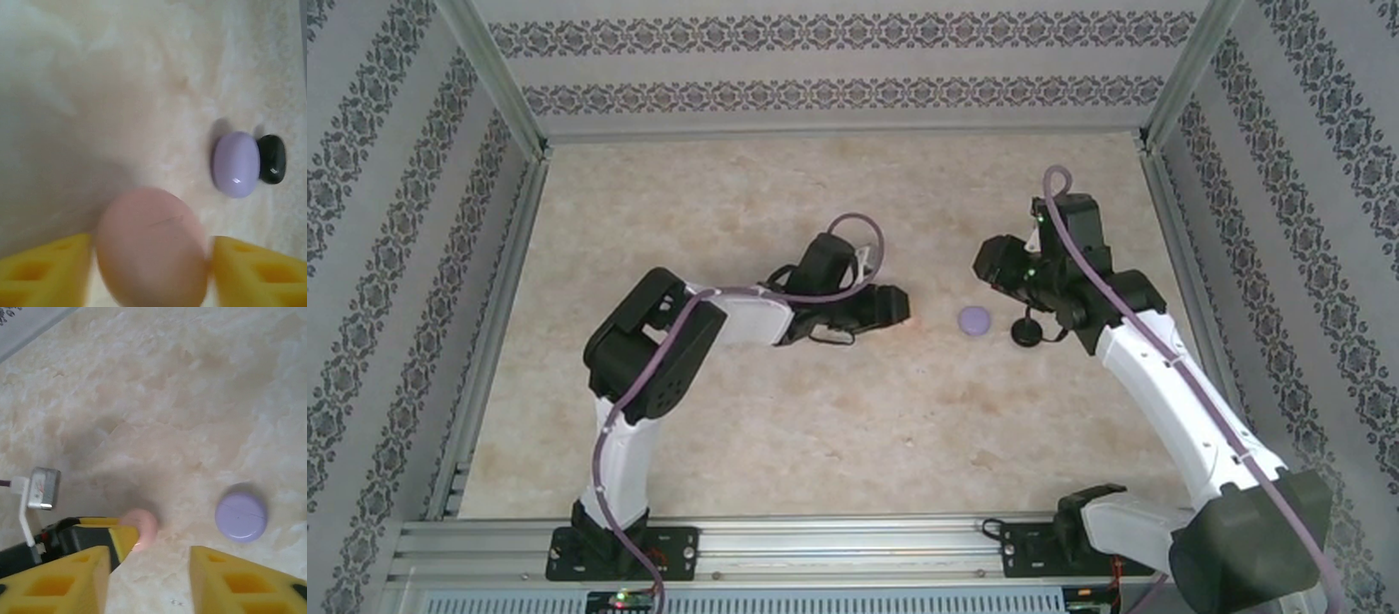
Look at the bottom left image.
Operator: Hey, is the round lilac case near column 241, row 515 within 10 cm of your fingertips right now? (Y/N)
Robot: N
